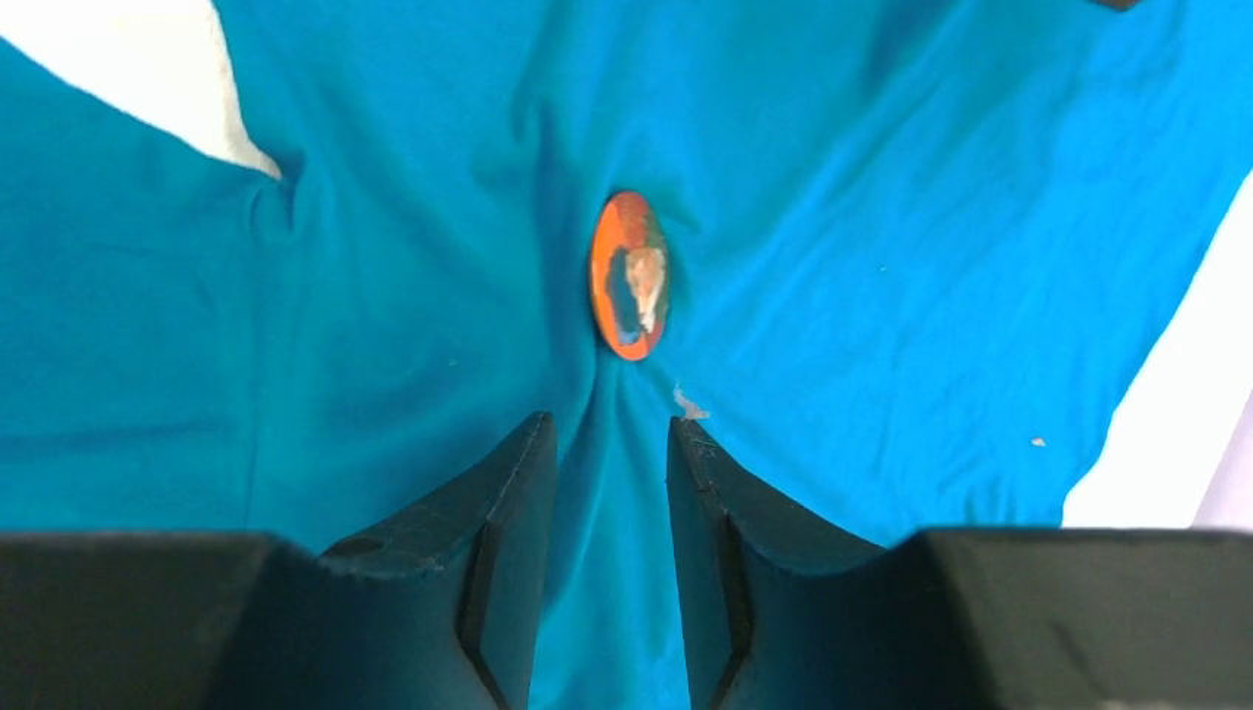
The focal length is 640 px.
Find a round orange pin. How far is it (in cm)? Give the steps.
Position in the image: (628, 243)
Edges: (629, 191), (629, 360)
Size in pixels = 360 - 191 = 169 px
Actual size: about 4.5 cm
Distance from the camera = focal length * actual size / size in pixels = 640 * 4.5 / 169 = 17.0 cm
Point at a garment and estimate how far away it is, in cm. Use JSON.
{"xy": [937, 173], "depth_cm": 22.8}
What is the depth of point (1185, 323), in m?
0.343
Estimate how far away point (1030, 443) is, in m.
0.301
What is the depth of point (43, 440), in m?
0.131
